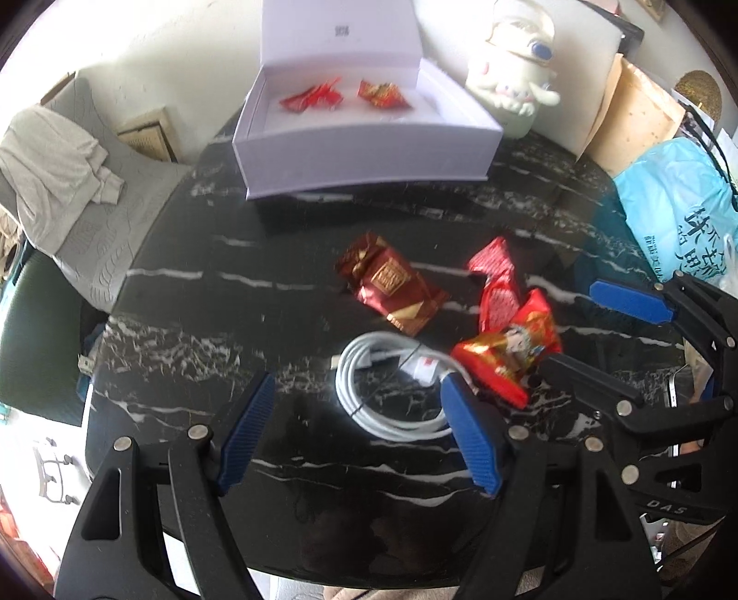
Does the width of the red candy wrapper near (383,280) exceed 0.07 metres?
no
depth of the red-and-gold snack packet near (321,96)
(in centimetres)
28.0 centimetres
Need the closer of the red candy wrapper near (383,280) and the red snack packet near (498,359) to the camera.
the red snack packet
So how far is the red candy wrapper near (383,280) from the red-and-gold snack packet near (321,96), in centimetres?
26.2 centimetres
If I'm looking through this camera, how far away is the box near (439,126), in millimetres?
186 millimetres
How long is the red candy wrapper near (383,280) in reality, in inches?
2.6 inches
